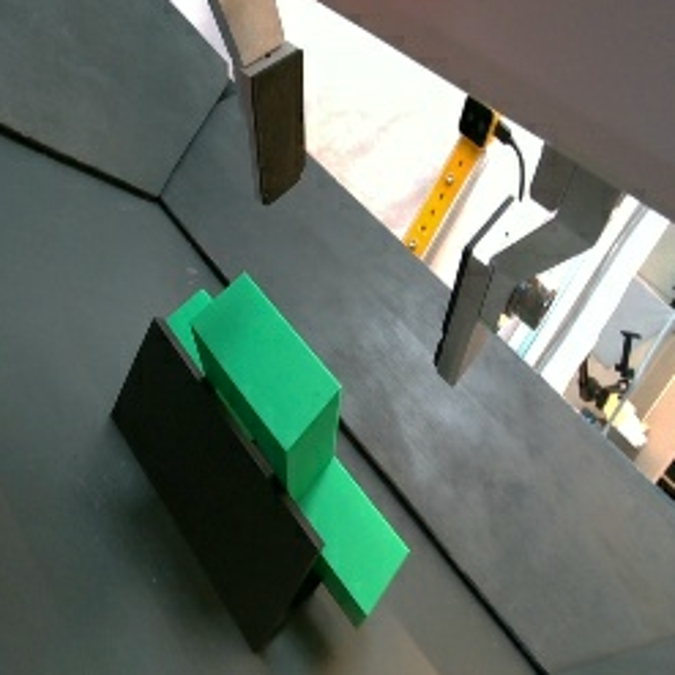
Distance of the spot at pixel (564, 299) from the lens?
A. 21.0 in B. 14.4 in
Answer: A.
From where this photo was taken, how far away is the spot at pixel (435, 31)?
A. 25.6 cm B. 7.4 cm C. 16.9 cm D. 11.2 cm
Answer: B.
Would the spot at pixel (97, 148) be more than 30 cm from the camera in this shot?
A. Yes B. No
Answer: A.
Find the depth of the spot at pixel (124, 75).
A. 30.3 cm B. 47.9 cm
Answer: B.
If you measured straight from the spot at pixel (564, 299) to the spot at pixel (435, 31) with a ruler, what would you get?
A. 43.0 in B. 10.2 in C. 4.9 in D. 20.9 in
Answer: D.
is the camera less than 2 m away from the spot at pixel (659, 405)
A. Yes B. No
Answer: B.
